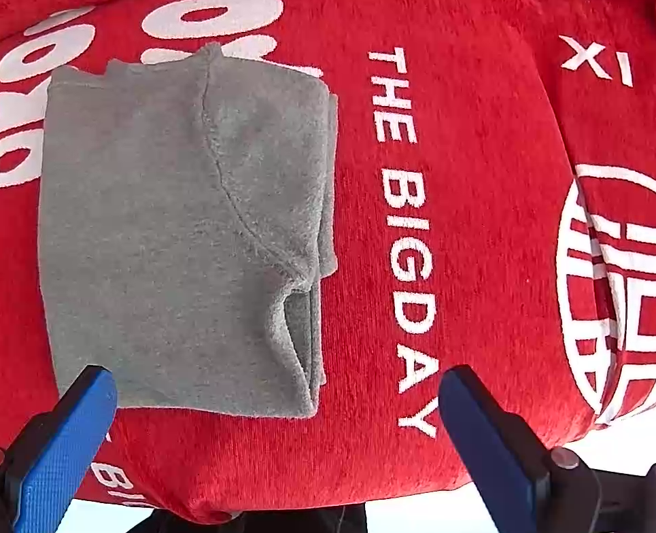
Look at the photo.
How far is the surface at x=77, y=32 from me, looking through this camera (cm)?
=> 32.2 cm
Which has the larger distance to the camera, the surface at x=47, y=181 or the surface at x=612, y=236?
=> The surface at x=612, y=236
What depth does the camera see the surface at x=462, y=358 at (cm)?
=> 30.3 cm
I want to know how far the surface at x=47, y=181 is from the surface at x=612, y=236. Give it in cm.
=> 51.1 cm
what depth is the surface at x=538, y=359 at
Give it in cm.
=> 31.2 cm
